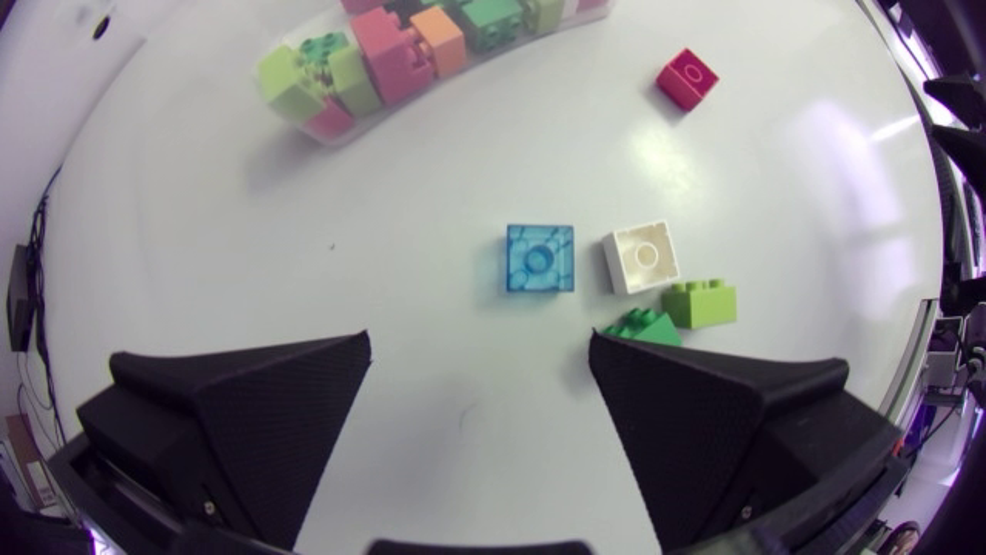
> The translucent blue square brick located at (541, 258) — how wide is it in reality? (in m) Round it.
0.03 meters
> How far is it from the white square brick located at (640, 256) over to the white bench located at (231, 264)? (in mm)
244 millimeters
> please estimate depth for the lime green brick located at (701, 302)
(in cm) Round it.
15 centimeters
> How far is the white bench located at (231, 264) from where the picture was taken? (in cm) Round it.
19 centimeters
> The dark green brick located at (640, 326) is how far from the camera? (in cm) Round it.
15 centimeters
